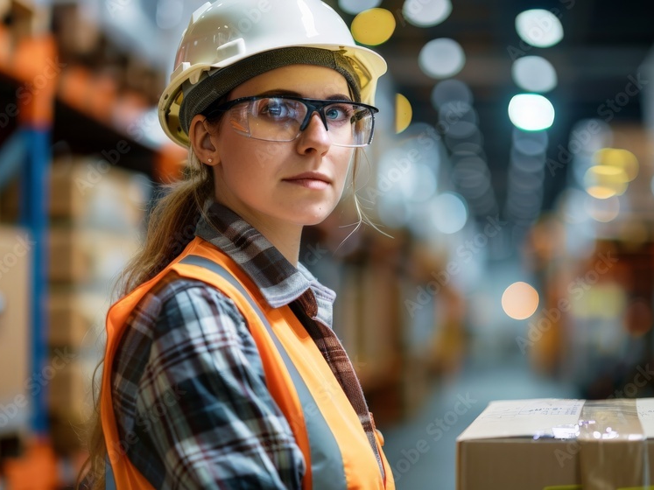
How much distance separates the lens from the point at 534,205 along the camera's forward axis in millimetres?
27547

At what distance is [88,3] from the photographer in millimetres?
3895

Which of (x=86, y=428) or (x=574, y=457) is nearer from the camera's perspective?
(x=574, y=457)

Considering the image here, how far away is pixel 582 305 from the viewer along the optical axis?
13449mm

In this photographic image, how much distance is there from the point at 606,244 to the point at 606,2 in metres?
3.20

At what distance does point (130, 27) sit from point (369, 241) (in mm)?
5063

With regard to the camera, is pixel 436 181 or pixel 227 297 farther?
pixel 436 181

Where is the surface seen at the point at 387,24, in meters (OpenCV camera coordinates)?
(0.70, -2.56, 9.21)

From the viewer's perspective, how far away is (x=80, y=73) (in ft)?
13.3

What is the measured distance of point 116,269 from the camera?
432cm

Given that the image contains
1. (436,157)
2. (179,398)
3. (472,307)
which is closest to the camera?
(179,398)

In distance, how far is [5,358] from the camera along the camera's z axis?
10.7ft

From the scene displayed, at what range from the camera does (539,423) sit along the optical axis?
1.56 metres

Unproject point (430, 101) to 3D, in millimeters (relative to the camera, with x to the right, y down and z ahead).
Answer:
(1832, -2553, 14028)

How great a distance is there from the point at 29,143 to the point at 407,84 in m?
9.43

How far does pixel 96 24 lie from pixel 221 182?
256 cm

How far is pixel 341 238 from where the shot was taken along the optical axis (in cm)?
704

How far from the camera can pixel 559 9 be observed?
916 centimetres

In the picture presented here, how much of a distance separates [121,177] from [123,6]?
1011 mm

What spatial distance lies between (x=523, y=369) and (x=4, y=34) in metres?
25.1

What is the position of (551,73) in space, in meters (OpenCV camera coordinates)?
(3.09, -2.36, 10.87)

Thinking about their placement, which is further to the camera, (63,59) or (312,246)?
(312,246)

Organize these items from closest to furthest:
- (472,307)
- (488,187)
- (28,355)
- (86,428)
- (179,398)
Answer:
(179,398)
(86,428)
(28,355)
(488,187)
(472,307)
